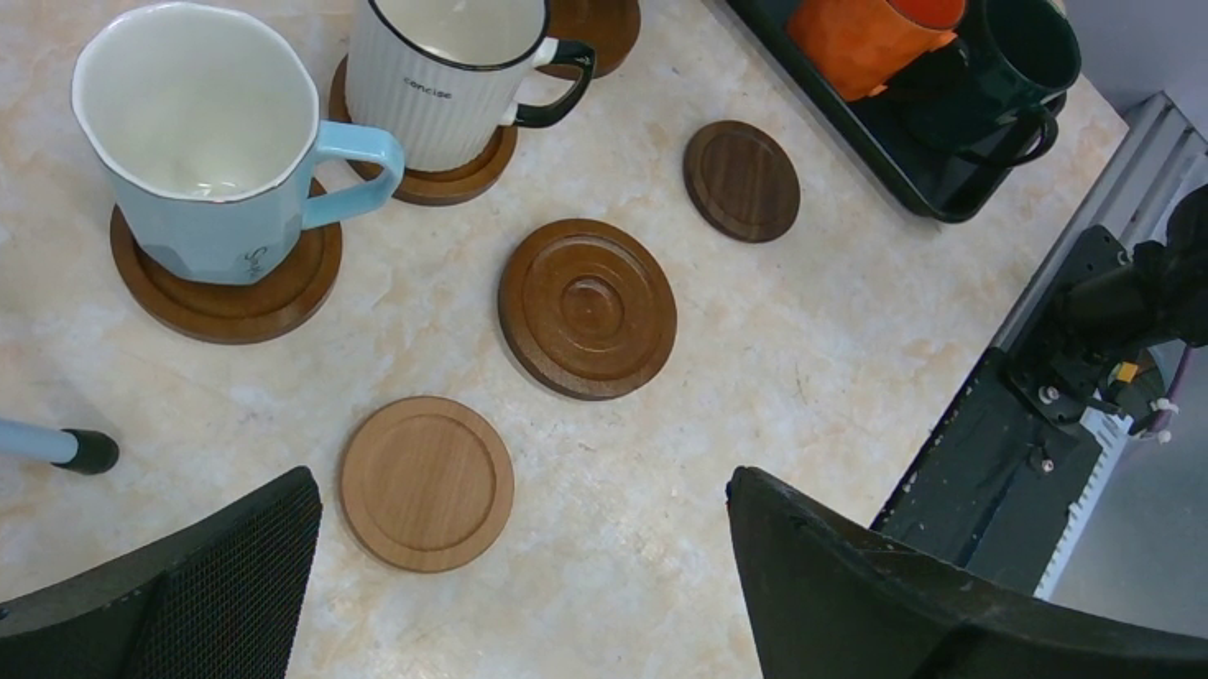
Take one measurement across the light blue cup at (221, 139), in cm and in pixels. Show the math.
Real size ~ 9.9 cm
Edges: (134, 236), (297, 56)
Apparent size = sqrt((297 - 134)**2 + (236 - 56)**2) = 243 px
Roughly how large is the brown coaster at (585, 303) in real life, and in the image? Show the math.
Real size ~ 10.8 cm
Edges: (521, 244), (652, 375)
Apparent size = sqrt((652 - 521)**2 + (375 - 244)**2) = 185 px
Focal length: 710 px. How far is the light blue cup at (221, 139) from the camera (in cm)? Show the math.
Distance from the camera = focal length * real size / apparent size = 710 * 9.9 / 243 = 28.9 cm
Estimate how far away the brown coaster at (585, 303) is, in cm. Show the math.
Distance from the camera = focal length * real size / apparent size = 710 * 10.8 / 185 = 41.4 cm
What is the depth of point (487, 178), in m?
0.412
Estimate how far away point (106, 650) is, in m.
0.072
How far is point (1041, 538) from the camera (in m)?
0.484
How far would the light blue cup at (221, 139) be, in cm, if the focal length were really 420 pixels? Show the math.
Distance from the camera = focal length * real size / apparent size = 420 * 9.9 / 243 = 17.1 cm
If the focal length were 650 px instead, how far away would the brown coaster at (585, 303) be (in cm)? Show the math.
Distance from the camera = focal length * real size / apparent size = 650 * 10.8 / 185 = 37.9 cm
